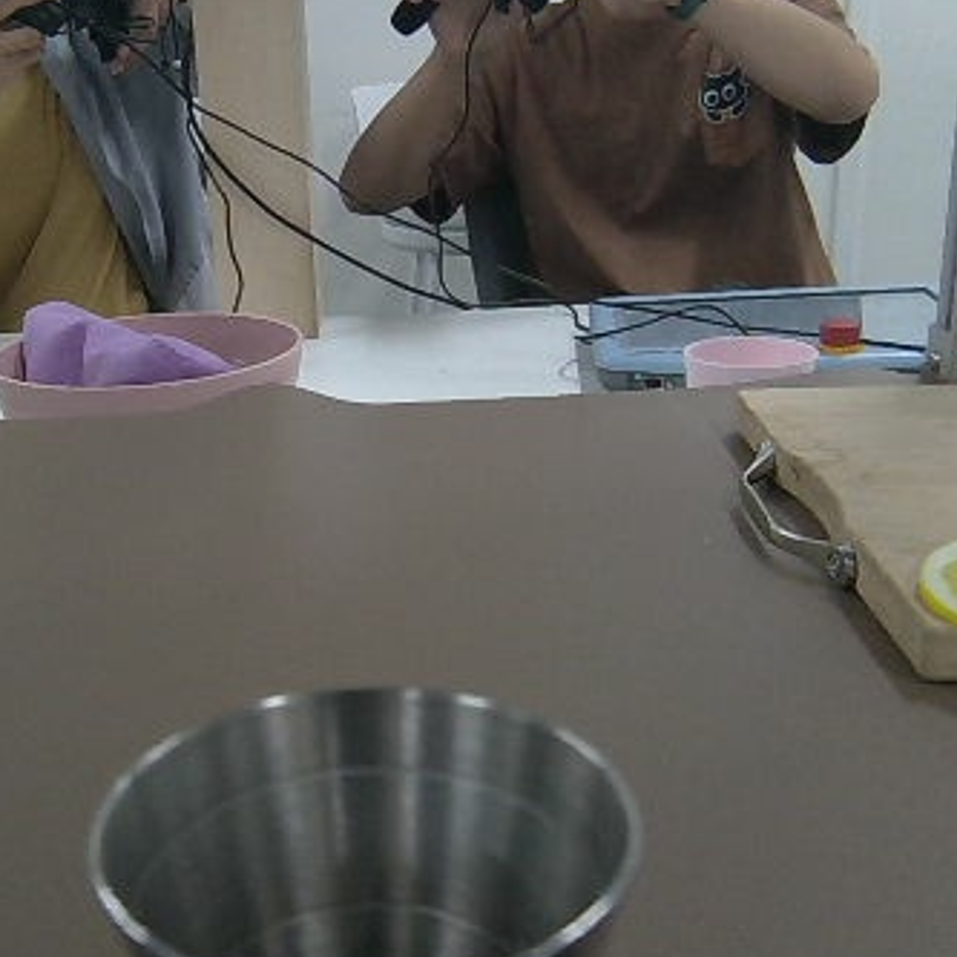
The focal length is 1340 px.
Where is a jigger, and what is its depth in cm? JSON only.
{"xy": [360, 889], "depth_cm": 14.0}
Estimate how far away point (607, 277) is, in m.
1.595
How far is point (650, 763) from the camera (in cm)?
33.5
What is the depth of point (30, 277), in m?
1.502
